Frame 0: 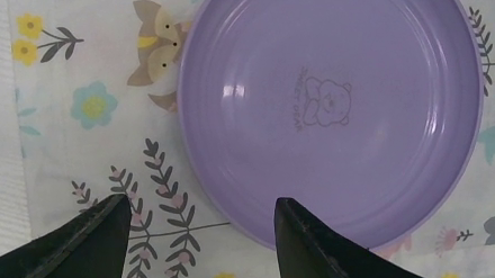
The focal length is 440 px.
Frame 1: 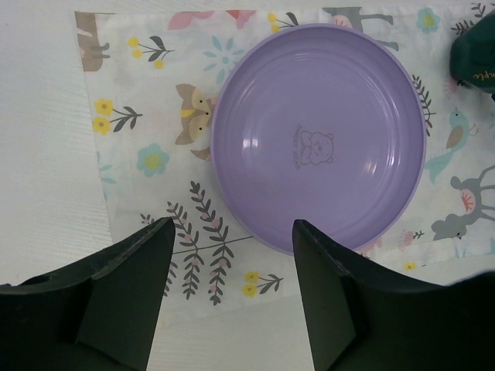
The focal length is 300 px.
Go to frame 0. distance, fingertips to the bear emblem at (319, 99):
0.159 m.
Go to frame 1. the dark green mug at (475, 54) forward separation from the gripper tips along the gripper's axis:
0.182 m.
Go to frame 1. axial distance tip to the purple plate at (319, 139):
0.130 m.
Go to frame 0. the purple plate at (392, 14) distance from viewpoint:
0.284 m.
